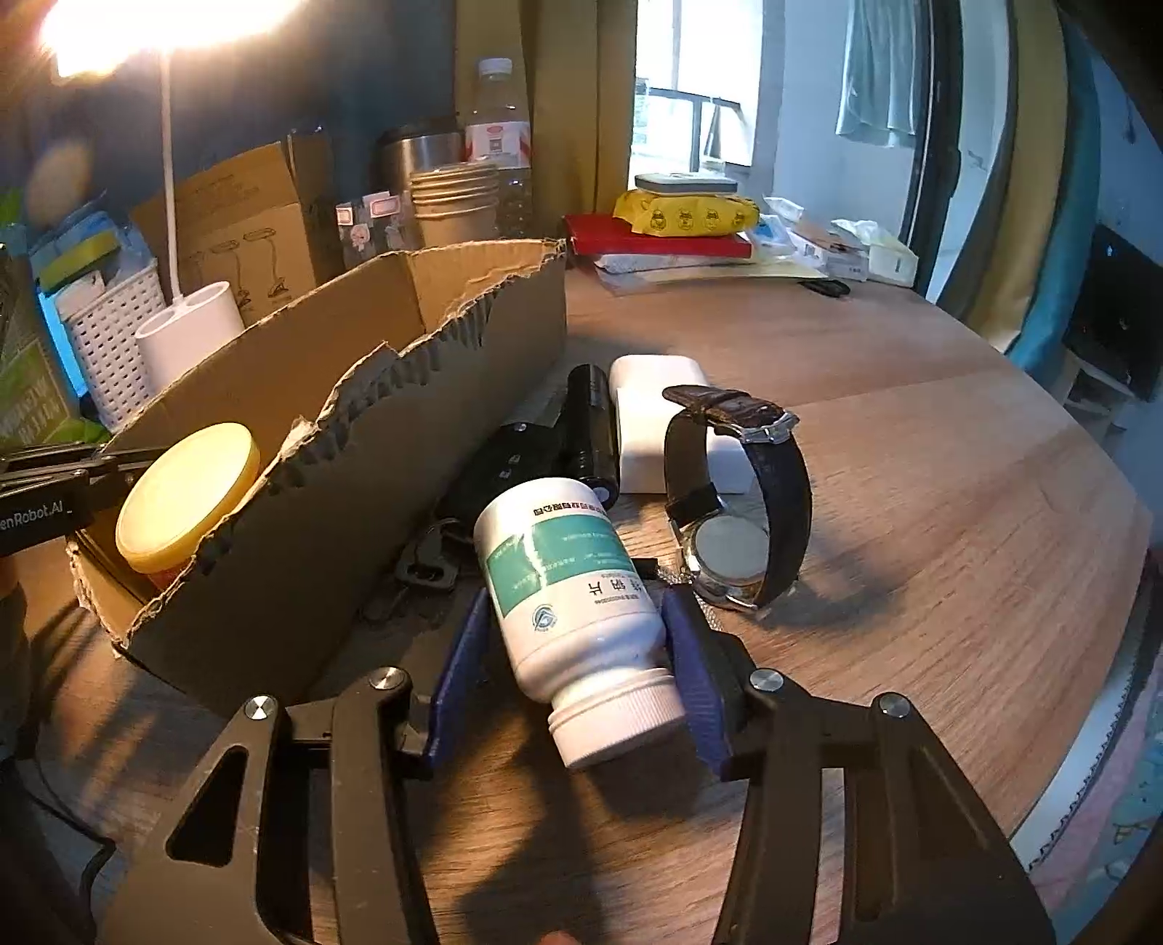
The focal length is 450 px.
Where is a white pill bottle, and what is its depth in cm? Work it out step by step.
Position in the image: (568, 581)
Endpoints: (505, 647), (645, 587)
Apparent span = √((645 - 505)² + (647 - 587)²) = 152 px
Real span ≈ 3.8 cm
Depth = focal length × real span / apparent span = 450 × 3.8 / 152 = 11.2 cm
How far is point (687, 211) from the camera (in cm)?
36.1
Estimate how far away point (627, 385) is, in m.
0.21
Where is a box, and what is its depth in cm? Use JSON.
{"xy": [349, 451], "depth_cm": 11.7}
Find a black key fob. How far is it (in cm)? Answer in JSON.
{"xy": [502, 465], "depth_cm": 17.8}
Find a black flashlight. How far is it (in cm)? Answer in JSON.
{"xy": [593, 429], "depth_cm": 19.3}
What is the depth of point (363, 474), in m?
0.13
